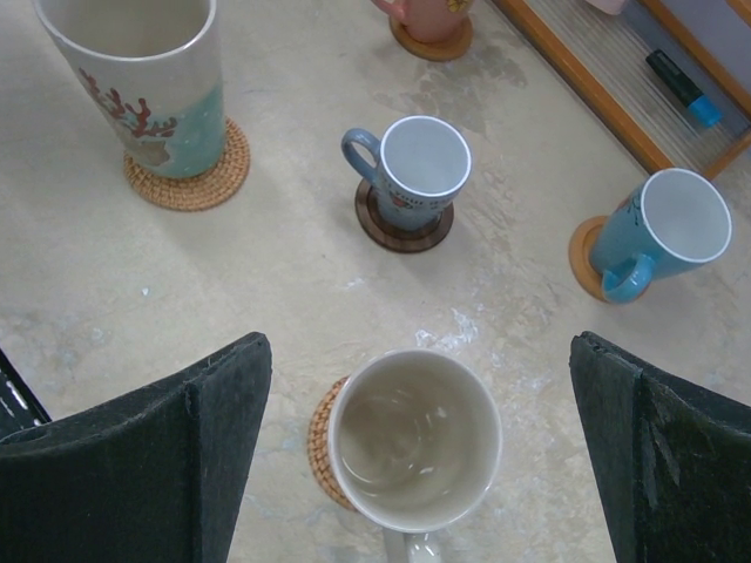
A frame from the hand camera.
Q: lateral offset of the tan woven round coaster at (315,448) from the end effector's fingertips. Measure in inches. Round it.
left: 3

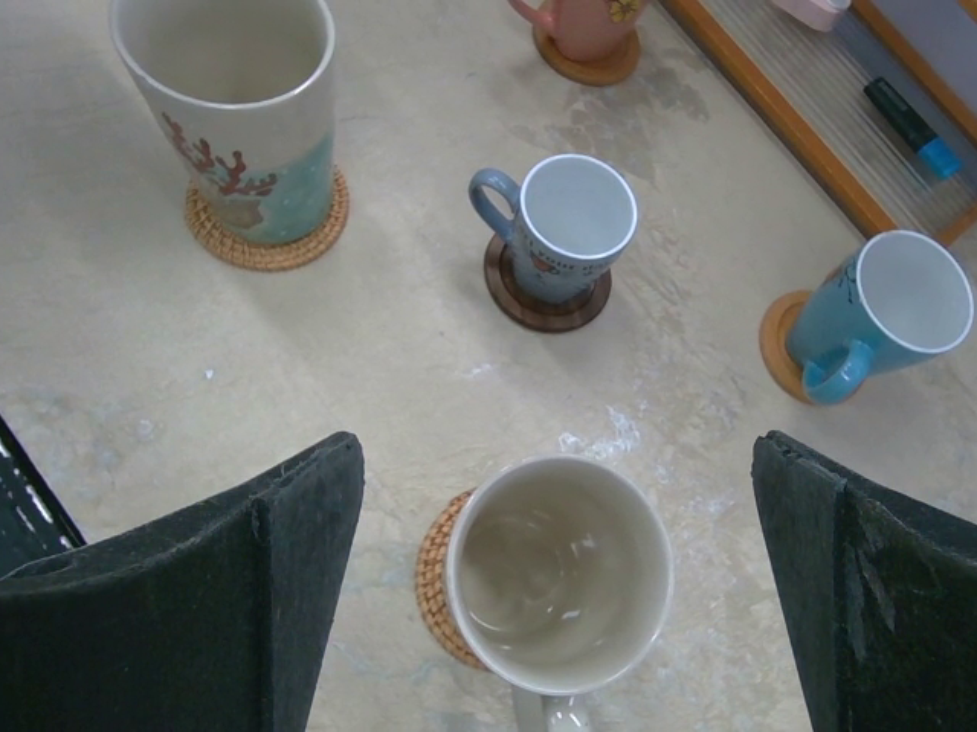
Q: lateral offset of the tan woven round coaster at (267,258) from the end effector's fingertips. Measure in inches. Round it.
left: 7

